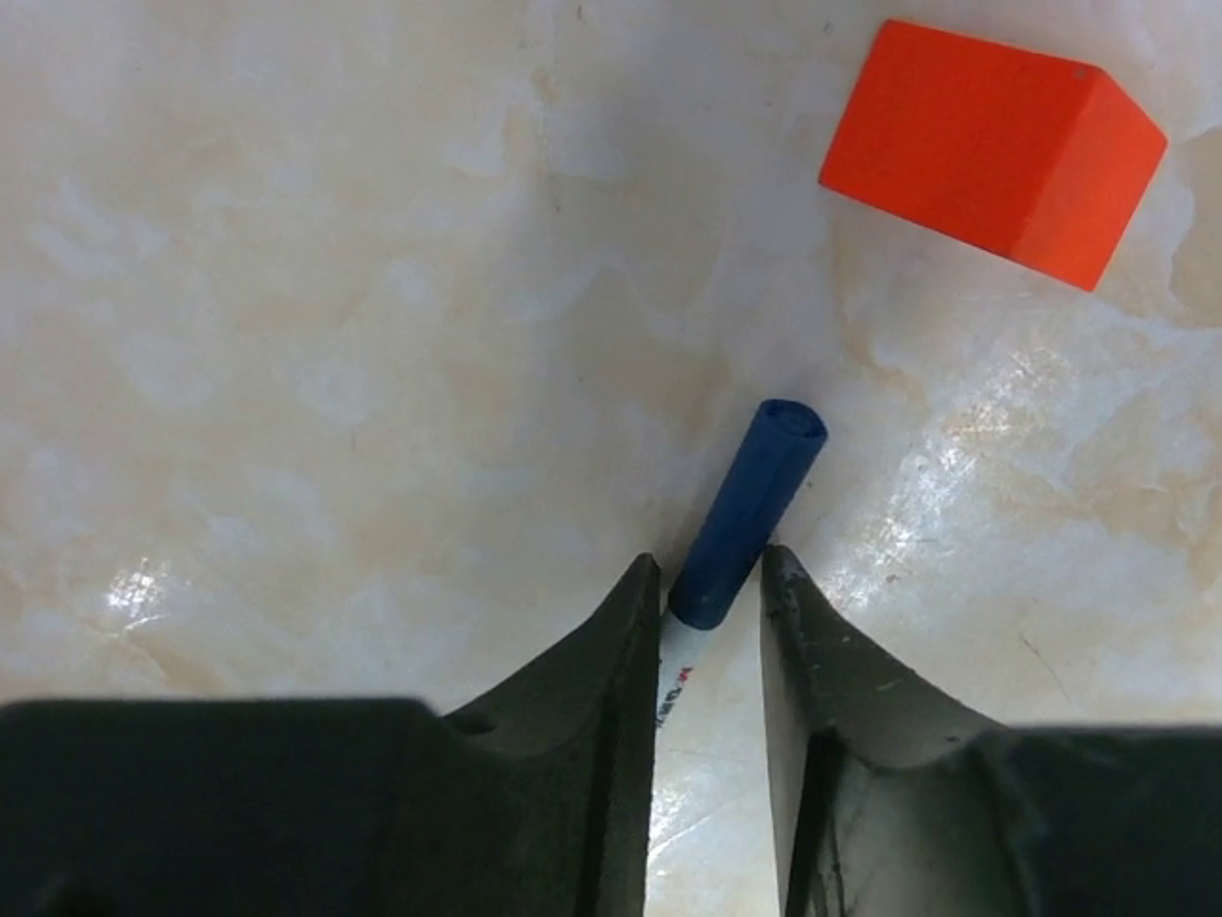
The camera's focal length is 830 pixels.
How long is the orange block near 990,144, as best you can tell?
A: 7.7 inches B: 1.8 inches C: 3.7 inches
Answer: B
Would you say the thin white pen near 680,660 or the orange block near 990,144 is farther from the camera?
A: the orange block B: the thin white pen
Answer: B
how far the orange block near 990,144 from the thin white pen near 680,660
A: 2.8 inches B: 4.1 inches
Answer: B
